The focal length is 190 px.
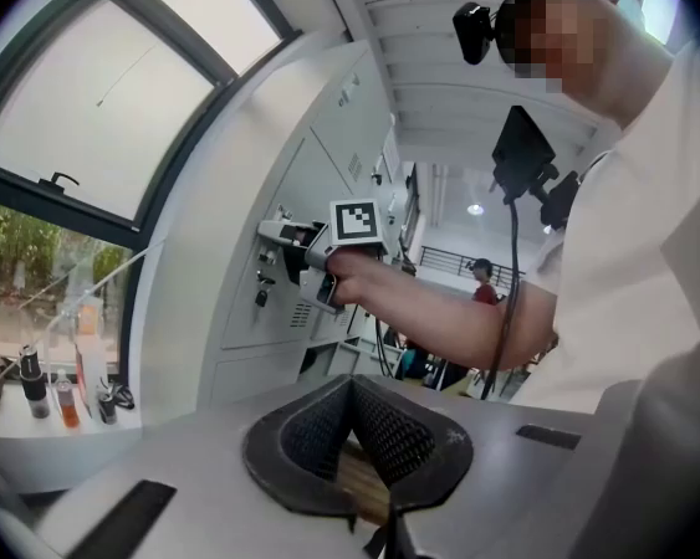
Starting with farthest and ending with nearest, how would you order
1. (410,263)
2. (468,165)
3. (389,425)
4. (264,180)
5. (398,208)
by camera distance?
(410,263), (468,165), (398,208), (264,180), (389,425)

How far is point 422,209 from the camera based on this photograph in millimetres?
5867

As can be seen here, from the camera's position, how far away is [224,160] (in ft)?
0.980

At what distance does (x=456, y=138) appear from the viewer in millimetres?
1448

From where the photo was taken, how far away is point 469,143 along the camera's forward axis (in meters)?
1.403

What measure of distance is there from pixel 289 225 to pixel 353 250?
10.3cm

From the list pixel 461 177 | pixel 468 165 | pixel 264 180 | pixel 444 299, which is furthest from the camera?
pixel 461 177

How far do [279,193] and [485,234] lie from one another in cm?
716.0

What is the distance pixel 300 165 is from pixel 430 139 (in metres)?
1.883

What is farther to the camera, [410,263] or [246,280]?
[410,263]

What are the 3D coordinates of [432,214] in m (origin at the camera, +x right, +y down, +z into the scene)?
(2.824, -2.257, 6.034)

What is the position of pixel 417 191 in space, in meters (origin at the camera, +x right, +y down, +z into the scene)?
(2.009, -2.631, 5.199)

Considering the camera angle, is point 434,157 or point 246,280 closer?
point 246,280

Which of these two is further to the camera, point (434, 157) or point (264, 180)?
point (434, 157)

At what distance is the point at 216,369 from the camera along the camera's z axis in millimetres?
272

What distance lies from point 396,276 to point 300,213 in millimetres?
247

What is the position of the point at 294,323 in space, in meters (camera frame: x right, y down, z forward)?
(-0.140, 0.111, 0.453)

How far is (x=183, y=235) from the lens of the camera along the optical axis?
28.8cm

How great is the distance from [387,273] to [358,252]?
48 millimetres

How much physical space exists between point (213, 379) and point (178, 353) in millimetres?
81

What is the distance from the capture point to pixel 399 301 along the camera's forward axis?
0.238 meters

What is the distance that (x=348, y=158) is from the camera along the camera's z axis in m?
0.468

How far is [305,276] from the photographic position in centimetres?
26.3
